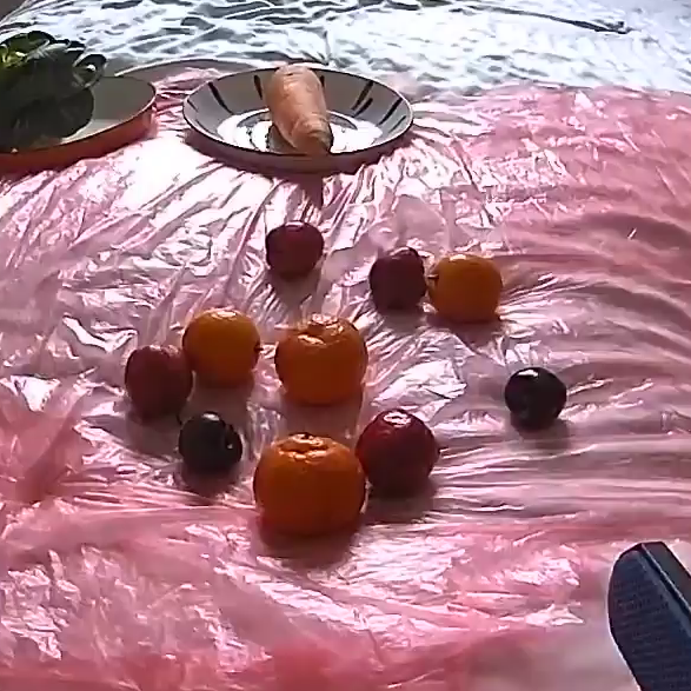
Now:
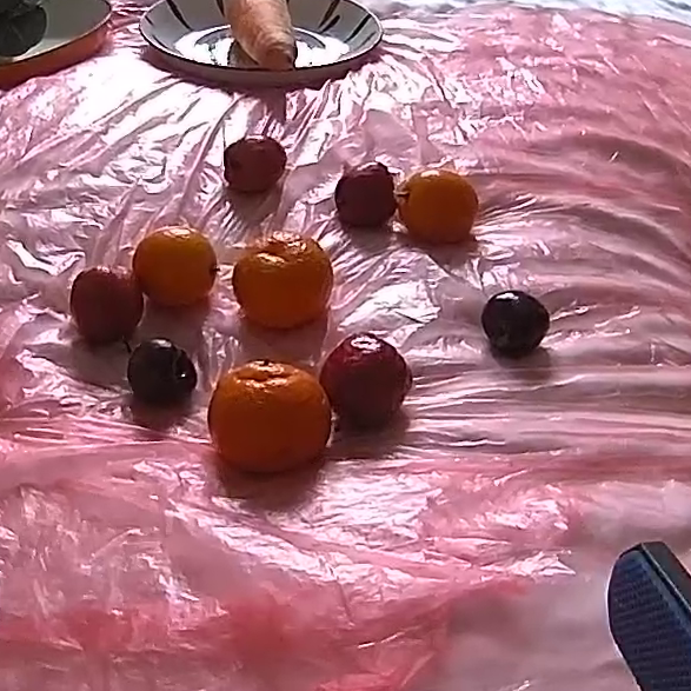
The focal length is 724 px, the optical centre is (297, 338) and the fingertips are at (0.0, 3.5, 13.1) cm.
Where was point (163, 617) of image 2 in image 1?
[212, 661]
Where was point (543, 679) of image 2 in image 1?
out of view
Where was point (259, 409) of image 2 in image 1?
[300, 477]
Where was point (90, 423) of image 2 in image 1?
[144, 489]
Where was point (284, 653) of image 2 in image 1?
out of view
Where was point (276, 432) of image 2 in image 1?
[316, 498]
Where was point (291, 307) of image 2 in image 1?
[329, 385]
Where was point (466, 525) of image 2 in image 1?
[487, 581]
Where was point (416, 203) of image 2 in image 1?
[444, 285]
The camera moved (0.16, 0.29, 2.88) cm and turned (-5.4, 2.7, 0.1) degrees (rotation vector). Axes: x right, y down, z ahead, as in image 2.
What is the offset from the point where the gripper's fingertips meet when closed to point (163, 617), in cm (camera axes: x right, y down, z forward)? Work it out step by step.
Match in image 1: (212, 661)
Lens distortion: too large to triangulate
Estimated depth ≈ 20.7 cm
Right of the camera ≈ -4.1 cm
Down from the camera ≈ 8.5 cm
Offset = (right, down, depth) - fingertips = (-4.1, 8.5, 20.7) - (0.0, 3.5, 13.1) = (-4.1, 5.0, 7.6) cm
If I closed now, would that point be between the fingertips? no
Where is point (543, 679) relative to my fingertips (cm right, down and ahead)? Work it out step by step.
Match in image 1: out of view, so can't triangulate
Estimated depth ≈ 18.8 cm
Right of the camera ≈ 7.3 cm
Down from the camera ≈ 10.1 cm
Offset = (right, down, depth) - fingertips = (7.3, 10.1, 18.8) - (0.0, 3.5, 13.1) = (7.3, 6.6, 5.7) cm
If I closed now, would that point be between the fingertips? no
